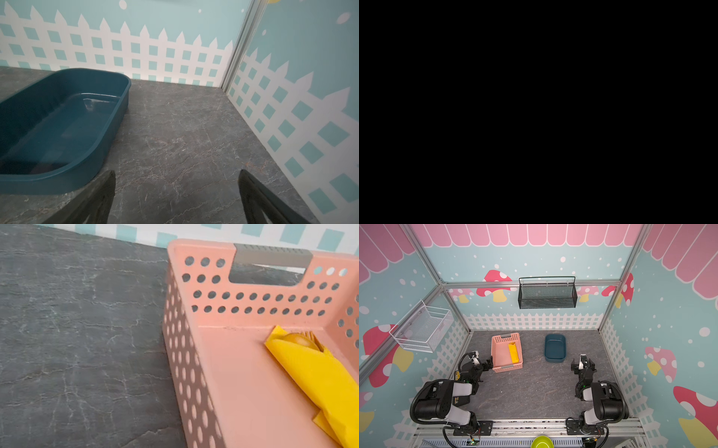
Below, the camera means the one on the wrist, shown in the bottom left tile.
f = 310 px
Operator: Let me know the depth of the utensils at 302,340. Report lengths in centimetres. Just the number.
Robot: 29.8
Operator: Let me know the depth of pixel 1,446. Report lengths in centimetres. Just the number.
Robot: 19.7
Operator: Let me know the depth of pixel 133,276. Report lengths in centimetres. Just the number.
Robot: 36.1
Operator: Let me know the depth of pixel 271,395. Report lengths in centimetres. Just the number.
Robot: 27.2
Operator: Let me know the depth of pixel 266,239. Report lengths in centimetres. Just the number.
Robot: 46.6
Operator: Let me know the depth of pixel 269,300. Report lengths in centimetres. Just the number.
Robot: 31.4
